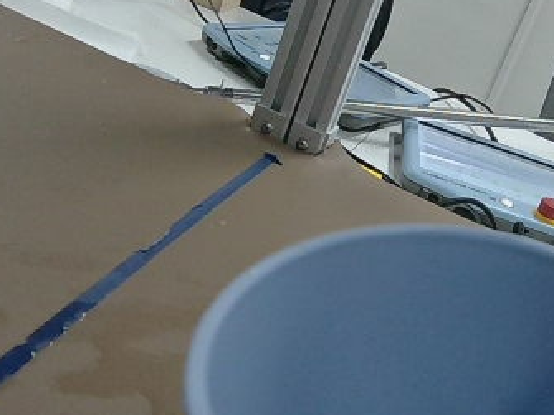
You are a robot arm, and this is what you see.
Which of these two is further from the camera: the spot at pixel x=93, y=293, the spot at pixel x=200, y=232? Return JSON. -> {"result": "spot at pixel x=200, y=232"}
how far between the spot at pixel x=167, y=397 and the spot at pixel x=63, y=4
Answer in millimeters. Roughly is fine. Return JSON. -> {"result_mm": 829}
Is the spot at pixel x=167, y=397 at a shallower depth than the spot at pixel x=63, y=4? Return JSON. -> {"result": true}
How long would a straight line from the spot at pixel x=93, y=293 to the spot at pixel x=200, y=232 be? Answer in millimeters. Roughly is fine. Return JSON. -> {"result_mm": 96}
